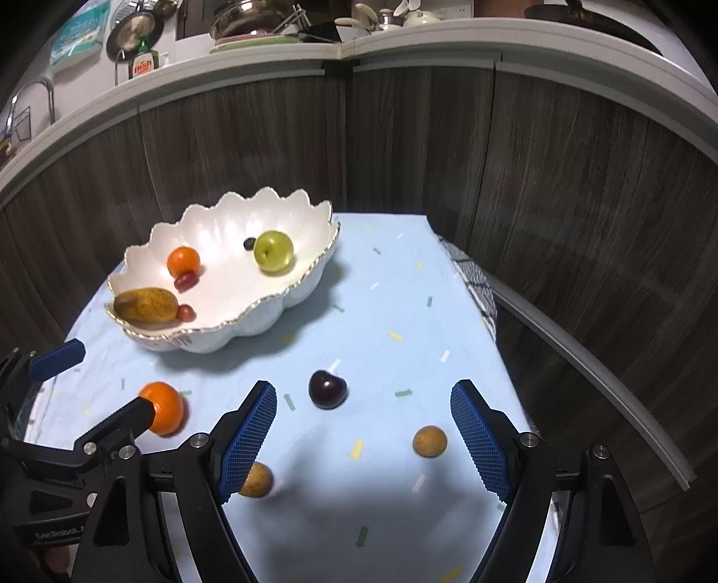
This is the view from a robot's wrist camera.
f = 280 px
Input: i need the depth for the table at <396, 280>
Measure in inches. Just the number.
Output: 12
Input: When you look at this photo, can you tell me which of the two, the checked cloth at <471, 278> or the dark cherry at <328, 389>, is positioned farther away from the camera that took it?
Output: checked cloth
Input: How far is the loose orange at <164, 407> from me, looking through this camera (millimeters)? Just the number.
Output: 165
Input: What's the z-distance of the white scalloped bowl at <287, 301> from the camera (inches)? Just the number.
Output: 9
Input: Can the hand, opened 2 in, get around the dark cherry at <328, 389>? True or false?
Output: True
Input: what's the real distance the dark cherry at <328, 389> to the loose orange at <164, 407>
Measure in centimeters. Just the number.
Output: 13
